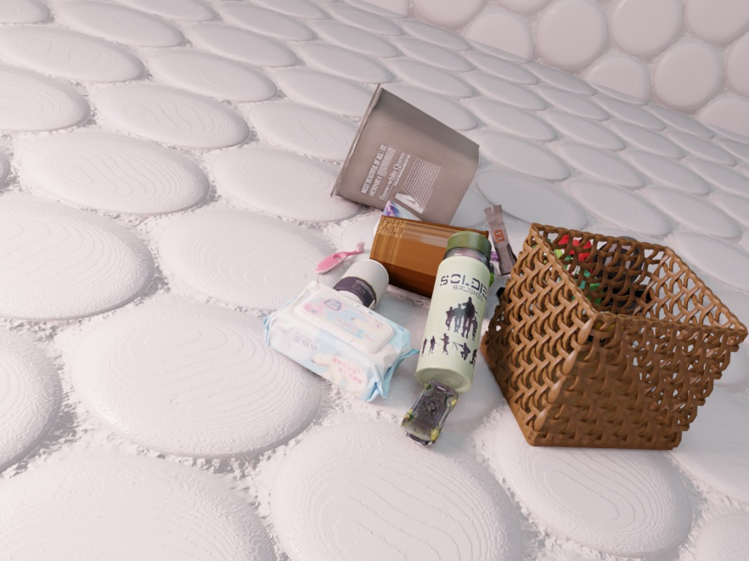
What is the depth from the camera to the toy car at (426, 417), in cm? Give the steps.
Opposite edges: (443, 384), (414, 440)
Real size parallel to the image plane: about 7.8 cm
Apparent size = sqrt((443 - 414)^2 + (440 - 384)^2) = 63 px
Focal length: about 780 px
Depth = focal length * real size / apparent size = 780 * 7.8 / 63 = 96.6 cm
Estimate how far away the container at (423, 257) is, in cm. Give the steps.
Opposite edges: (374, 234), (443, 258)
Real size parallel to the image plane: about 11.5 cm
Apparent size = sqrt((443 - 374)^2 + (258 - 234)^2) = 73 px
Depth = focal length * real size / apparent size = 780 * 11.5 / 73 = 122.9 cm
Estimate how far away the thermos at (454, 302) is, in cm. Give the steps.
Opposite edges: (472, 231), (442, 384)
Real size parallel to the image plane: about 21.5 cm
Apparent size = sqrt((472 - 442)^2 + (384 - 231)^2) = 156 px
Depth = focal length * real size / apparent size = 780 * 21.5 / 156 = 107.5 cm
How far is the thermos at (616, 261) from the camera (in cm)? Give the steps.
Opposite edges: (618, 236), (618, 286)
Real size parallel to the image plane: about 9.3 cm
Apparent size = 286 - 236 = 50 px
Depth = focal length * real size / apparent size = 780 * 9.3 / 50 = 145.1 cm
